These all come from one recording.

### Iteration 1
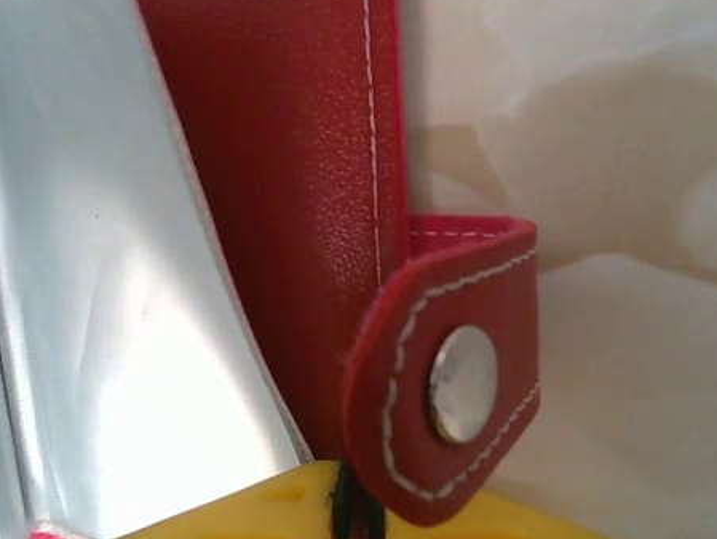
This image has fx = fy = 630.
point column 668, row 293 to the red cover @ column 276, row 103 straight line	6 cm
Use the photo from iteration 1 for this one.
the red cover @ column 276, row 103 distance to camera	9 cm

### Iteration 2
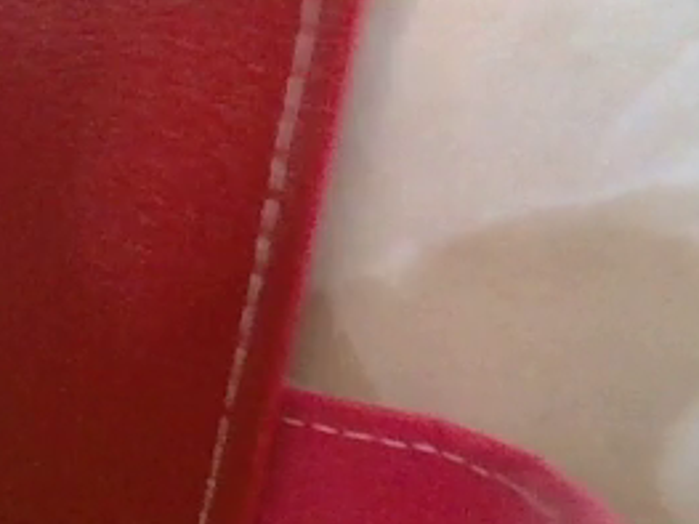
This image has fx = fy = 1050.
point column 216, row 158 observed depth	8 cm
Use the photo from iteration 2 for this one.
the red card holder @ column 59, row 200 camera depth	8 cm
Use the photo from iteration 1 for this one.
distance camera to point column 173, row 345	9 cm

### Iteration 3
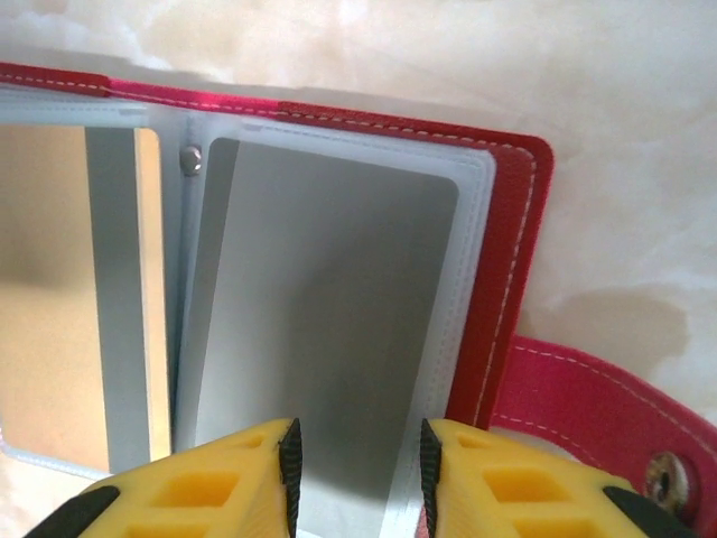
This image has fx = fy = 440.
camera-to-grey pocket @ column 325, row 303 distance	9 cm

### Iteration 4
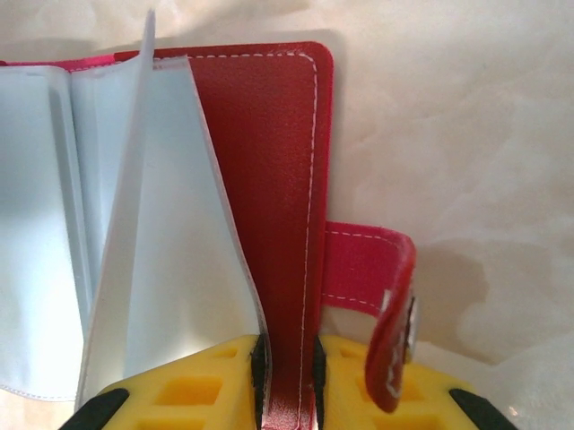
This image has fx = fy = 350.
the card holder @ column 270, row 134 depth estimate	9 cm

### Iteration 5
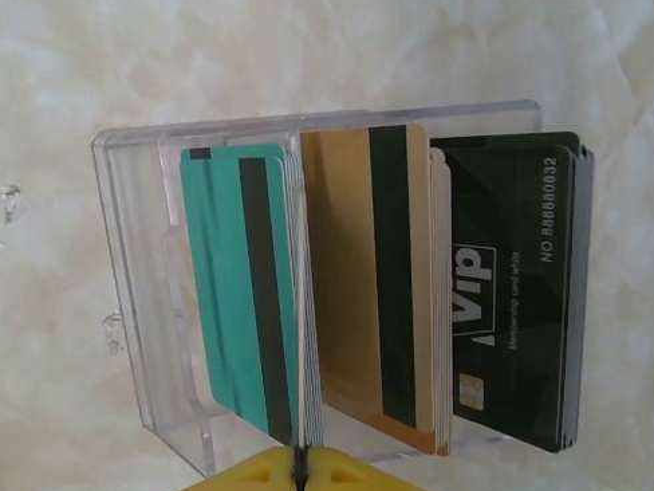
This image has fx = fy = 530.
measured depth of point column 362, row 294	16 cm
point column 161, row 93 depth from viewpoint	17 cm
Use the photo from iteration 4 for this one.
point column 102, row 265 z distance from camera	10 cm
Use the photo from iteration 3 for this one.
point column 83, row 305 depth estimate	11 cm
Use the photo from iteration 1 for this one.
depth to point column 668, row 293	8 cm
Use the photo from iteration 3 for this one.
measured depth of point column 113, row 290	10 cm
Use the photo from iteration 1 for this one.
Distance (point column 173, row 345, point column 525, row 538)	5 cm
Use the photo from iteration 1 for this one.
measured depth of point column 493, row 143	8 cm
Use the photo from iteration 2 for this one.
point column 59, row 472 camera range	9 cm
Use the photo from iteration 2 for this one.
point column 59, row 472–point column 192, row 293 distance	2 cm
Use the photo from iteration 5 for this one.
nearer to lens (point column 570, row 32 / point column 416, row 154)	point column 416, row 154
